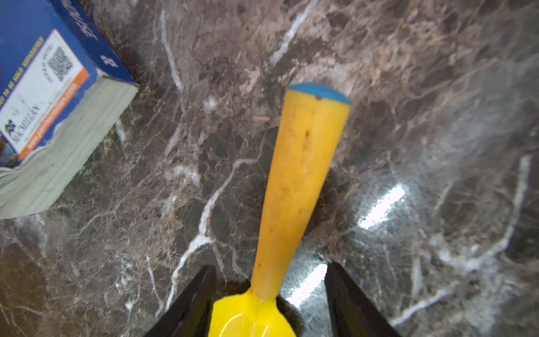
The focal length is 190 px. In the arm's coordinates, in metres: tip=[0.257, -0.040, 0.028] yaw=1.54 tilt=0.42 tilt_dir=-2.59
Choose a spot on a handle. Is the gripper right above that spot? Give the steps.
Handle: at (300, 180)
Spot straight below the gripper: (268, 276)
Gap right in the picture ≈ 0.016 m
Gap up in the picture ≈ 0.049 m
Picture right, in the arm's axes = (cos(yaw), sin(yaw)) = (cos(1.54), sin(1.54)) = (0.031, 1.000)
Picture up, in the arm's axes = (-sin(yaw), cos(yaw)) = (-1.000, 0.031)
Move = gap right × picture right + gap up × picture up = 0.016 × (0.031, 1.000) + 0.049 × (-1.000, 0.031) = (-0.049, 0.018) m
New position = tip + move = (0.257, -0.040) + (-0.049, 0.018) = (0.208, -0.022) m
Distance to move = √((-0.049)² + 0.018²) = 0.052 m
Lined up (within 0.02 m)? 0.052 ≥ 0.02, so no
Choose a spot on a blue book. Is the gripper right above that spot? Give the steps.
Blue book: at (43, 87)
Spot straight below the gripper: (268, 276)
Gap right in the picture ≈ -0.121 m
Gap up in the picture ≈ 0.089 m
Picture right, in the arm's axes = (cos(yaw), sin(yaw)) = (cos(1.54), sin(1.54)) = (0.031, 1.000)
Picture up, in the arm's axes = (-sin(yaw), cos(yaw)) = (-1.000, 0.031)
Move = gap right × picture right + gap up × picture up = -0.121 × (0.031, 1.000) + 0.089 × (-1.000, 0.031) = (-0.093, -0.118) m
New position = tip + move = (0.257, -0.040) + (-0.093, -0.118) = (0.164, -0.158) m
Distance to move = √((-0.093)² + (-0.118)²) = 0.150 m
Lined up (within 0.02 m)? 0.150 ≥ 0.02, so no
